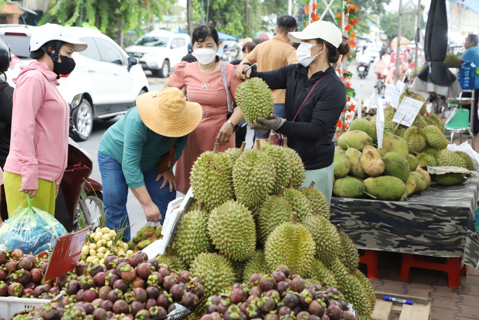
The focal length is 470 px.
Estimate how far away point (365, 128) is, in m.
4.59
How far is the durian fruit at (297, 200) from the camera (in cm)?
227.3
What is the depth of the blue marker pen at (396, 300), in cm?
291.8
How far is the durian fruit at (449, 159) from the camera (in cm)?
474.2
